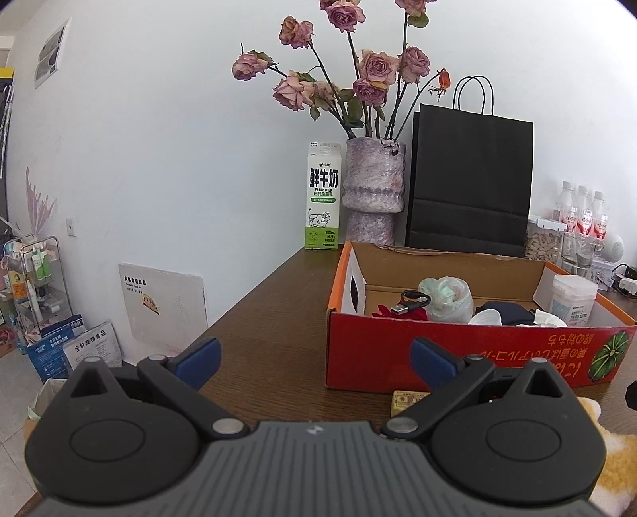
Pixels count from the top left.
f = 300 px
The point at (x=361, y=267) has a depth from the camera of 42.0 cm.
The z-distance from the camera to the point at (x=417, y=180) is 53.9 cm.
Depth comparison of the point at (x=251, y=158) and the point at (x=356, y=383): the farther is the point at (x=251, y=158).
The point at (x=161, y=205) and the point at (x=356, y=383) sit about 86.1 cm from each other.
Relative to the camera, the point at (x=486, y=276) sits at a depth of 39.2 cm.
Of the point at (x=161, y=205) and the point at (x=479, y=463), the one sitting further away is the point at (x=161, y=205).
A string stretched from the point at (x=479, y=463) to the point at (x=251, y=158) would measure 78.3 cm.
